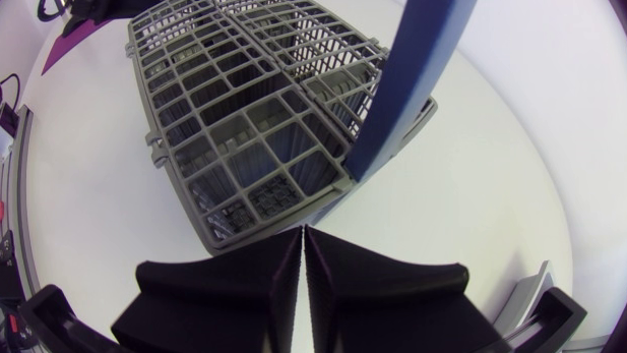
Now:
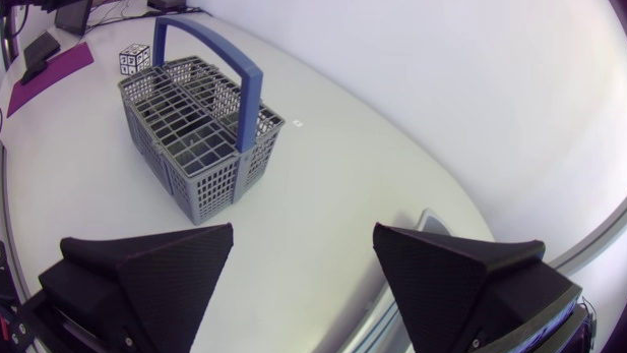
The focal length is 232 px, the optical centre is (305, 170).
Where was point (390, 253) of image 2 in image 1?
on the gripper
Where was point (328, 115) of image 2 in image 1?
[458, 95]
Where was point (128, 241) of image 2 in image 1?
on the gripper
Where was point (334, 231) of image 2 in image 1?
hidden
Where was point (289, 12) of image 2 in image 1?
out of view
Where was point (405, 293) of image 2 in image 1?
on the gripper
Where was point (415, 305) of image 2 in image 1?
on the gripper
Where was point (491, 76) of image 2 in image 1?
out of view
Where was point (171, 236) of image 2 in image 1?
on the gripper
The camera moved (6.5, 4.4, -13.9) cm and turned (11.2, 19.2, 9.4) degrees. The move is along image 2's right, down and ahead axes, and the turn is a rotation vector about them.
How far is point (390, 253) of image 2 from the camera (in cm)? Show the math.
Same point in image 1: it moves with the camera, so can't triangulate
Estimated depth ≈ 8.6 cm
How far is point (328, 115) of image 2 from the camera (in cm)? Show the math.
Same point in image 1: (458, 95)
Lens distortion: too large to triangulate
Estimated depth ≈ 54.7 cm
